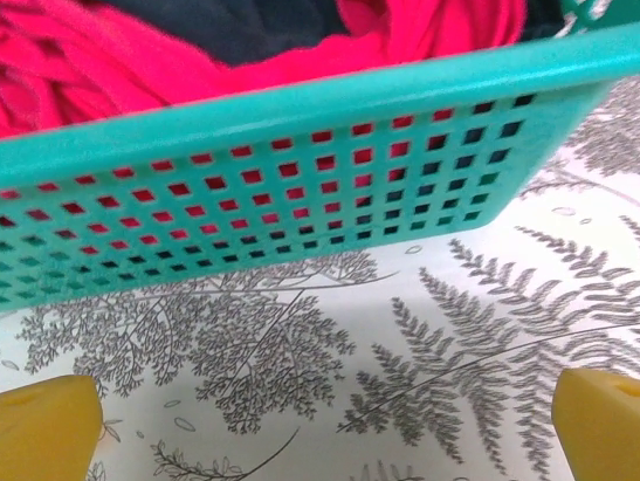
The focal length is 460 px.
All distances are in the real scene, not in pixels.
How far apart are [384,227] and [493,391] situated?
0.070 meters

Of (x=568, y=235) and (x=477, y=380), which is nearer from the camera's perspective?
(x=477, y=380)

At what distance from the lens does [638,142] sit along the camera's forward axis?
21.4 centimetres

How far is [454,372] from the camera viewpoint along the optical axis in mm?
163

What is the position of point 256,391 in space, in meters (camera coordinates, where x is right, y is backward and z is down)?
(-0.023, -0.168, 0.055)

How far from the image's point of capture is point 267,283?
0.195 m

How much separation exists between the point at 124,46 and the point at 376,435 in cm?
15.0

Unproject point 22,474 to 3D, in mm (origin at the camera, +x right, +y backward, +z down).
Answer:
(-48, -73, 38)

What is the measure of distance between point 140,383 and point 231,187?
0.093m

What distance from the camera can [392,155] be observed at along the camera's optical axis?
131mm

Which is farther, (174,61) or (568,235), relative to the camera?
(568,235)

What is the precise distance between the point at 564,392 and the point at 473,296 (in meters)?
0.088

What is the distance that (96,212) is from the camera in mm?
136

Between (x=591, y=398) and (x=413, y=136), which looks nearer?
(x=591, y=398)

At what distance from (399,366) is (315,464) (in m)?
0.044

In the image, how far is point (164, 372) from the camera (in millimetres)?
177

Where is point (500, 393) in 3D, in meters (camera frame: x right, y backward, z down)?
(0.062, -0.157, 0.052)

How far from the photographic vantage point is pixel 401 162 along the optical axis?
135 mm

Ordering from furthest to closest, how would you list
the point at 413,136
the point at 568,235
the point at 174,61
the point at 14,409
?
the point at 568,235
the point at 174,61
the point at 413,136
the point at 14,409

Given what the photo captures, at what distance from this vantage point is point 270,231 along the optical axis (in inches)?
6.49

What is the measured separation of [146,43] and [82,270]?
0.292ft

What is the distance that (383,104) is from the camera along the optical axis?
0.097 m

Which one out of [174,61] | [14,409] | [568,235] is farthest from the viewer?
[568,235]
